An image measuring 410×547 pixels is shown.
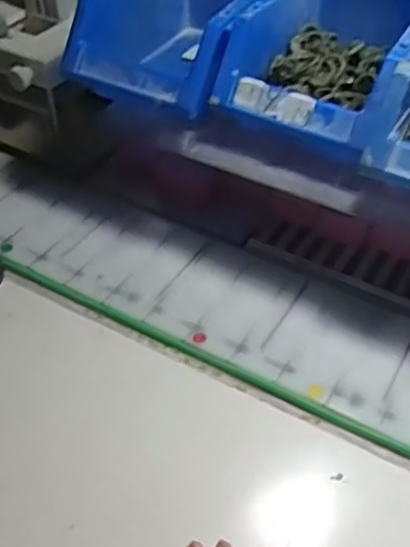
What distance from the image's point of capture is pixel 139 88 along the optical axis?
47.5 cm

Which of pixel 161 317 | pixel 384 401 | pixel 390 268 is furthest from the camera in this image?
pixel 390 268

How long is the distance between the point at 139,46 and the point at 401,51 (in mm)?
238

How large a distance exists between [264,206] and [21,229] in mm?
219

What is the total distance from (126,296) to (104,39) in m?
0.204

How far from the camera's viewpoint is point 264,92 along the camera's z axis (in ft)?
1.491

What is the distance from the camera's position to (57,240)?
1.837 feet

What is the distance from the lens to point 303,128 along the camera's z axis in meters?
0.444

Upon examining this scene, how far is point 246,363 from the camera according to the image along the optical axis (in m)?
0.456

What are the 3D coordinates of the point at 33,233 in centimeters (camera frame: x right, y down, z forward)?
(-15.1, -3.5, 56.8)

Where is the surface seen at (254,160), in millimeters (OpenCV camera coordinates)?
(37, -84, 475)

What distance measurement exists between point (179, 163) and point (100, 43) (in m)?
0.123

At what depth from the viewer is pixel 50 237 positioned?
0.562 metres

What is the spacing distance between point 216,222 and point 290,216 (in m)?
0.068

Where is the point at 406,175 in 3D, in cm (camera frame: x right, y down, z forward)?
(12.8, -6.3, 40.3)

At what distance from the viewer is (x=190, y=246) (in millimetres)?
553

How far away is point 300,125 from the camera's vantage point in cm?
44.5

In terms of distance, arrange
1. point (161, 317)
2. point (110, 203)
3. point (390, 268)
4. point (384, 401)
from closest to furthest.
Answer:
1. point (384, 401)
2. point (161, 317)
3. point (390, 268)
4. point (110, 203)

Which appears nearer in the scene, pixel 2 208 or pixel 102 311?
pixel 102 311

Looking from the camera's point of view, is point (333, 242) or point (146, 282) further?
point (333, 242)

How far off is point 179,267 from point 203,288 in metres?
0.034

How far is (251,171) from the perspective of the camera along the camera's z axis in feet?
1.550
